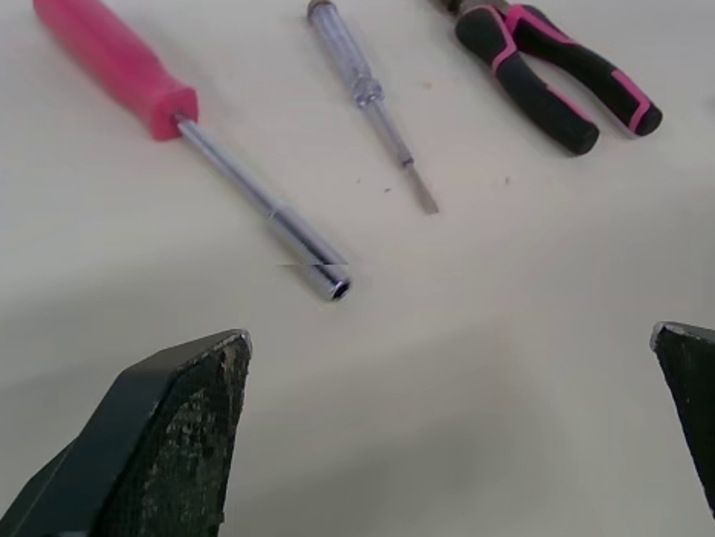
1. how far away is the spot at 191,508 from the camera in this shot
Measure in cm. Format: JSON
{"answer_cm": 7.6}
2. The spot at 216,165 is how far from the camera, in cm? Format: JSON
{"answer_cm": 20.3}
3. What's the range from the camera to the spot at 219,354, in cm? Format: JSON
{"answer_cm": 9.0}
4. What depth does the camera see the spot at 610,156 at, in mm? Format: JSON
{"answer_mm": 238}
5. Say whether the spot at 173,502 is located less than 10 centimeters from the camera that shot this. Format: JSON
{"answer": true}
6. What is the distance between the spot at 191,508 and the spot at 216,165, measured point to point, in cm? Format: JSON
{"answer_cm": 14.5}
